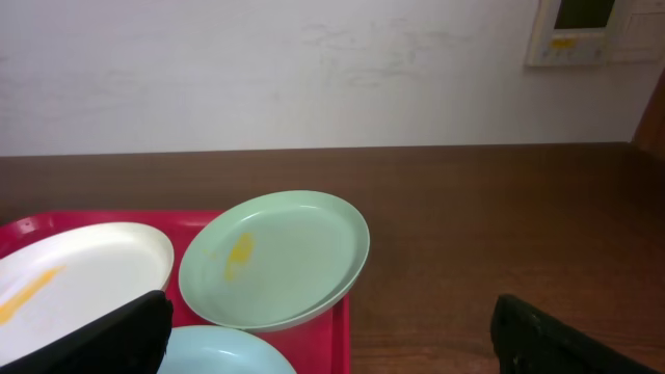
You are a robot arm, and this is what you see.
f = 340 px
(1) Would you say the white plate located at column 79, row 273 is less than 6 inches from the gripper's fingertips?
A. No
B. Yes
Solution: A. No
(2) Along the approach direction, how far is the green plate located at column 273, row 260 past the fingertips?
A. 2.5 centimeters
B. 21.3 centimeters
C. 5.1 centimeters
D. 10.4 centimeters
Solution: B. 21.3 centimeters
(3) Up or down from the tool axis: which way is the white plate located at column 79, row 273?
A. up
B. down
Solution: B. down
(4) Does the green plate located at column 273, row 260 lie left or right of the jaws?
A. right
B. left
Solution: B. left
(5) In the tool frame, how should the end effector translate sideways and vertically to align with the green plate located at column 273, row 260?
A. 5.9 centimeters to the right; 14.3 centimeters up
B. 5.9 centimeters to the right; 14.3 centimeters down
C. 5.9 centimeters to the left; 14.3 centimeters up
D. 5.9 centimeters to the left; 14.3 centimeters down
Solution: D. 5.9 centimeters to the left; 14.3 centimeters down
